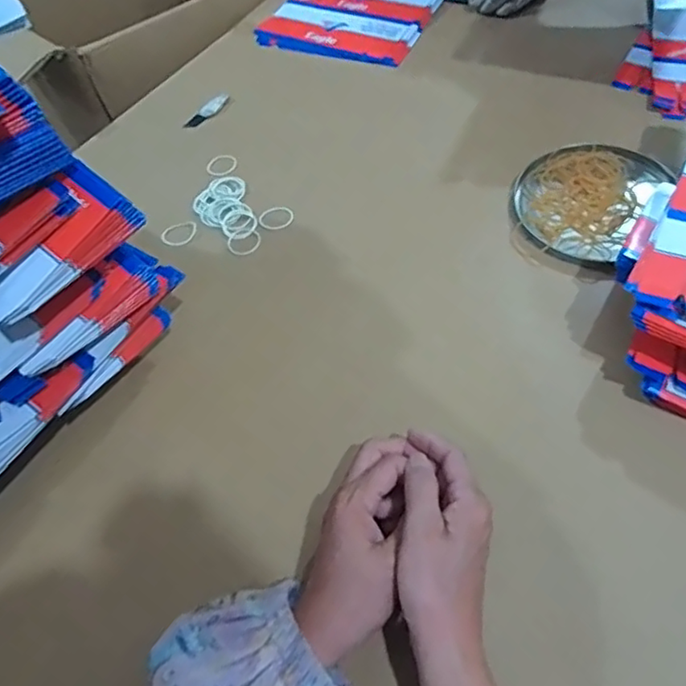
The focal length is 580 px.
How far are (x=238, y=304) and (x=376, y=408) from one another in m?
0.198

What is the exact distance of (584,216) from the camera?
55.7 centimetres

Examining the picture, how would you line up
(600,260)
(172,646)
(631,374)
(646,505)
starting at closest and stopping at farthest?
(172,646), (646,505), (631,374), (600,260)

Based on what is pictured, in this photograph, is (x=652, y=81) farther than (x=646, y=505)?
Yes

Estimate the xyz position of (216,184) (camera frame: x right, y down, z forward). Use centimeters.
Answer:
(-14.3, -18.7, 67.0)

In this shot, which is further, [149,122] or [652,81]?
[149,122]

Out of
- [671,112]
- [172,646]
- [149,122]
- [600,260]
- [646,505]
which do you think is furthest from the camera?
[149,122]

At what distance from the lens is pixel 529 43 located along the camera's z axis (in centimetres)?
71.2

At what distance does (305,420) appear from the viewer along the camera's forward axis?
69.9cm

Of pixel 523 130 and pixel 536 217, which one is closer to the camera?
pixel 536 217

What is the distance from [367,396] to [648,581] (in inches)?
14.22

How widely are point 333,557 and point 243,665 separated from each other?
71 mm

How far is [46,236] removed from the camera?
0.395 metres

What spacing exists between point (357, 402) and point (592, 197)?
1.143 ft

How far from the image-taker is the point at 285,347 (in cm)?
68.4

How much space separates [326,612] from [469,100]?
1.874ft

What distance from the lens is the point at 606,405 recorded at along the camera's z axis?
1.527 feet

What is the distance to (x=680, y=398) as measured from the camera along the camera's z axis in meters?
0.434

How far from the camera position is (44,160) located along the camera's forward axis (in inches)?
15.11

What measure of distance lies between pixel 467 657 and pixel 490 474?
0.170 m

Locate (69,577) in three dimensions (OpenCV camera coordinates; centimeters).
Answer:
(-19.3, 16.3, 48.3)

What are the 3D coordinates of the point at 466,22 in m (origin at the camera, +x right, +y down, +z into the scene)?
(0.178, -0.464, 0.764)

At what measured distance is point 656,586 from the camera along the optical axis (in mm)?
390
